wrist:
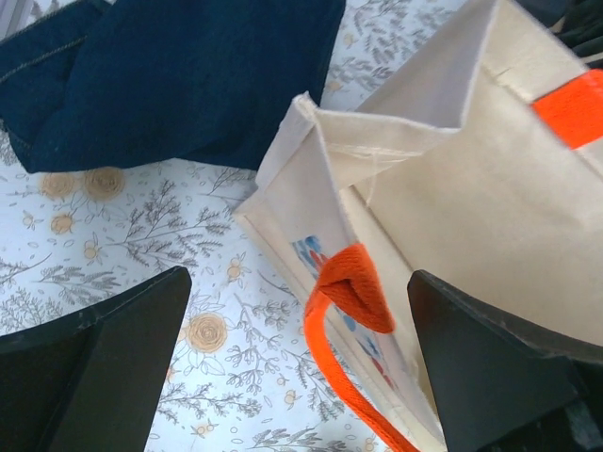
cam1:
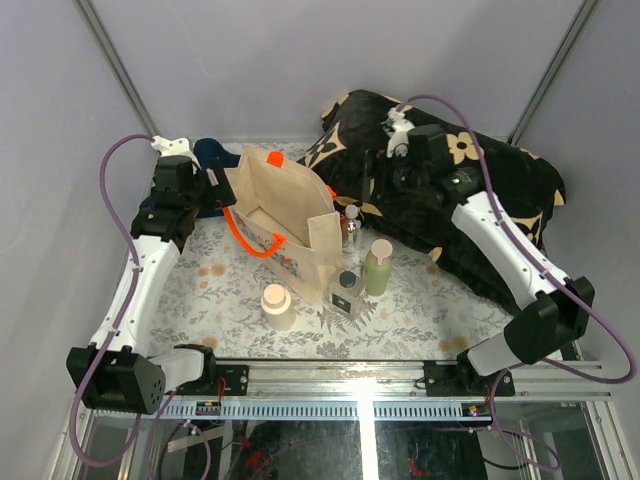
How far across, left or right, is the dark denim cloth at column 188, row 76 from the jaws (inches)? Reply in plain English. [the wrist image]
Should be 3.6 inches to the left.
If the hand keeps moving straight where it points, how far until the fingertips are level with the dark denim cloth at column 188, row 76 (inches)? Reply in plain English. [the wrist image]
Around 8.2 inches to go.
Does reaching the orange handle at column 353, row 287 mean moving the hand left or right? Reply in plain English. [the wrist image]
I'd say right.
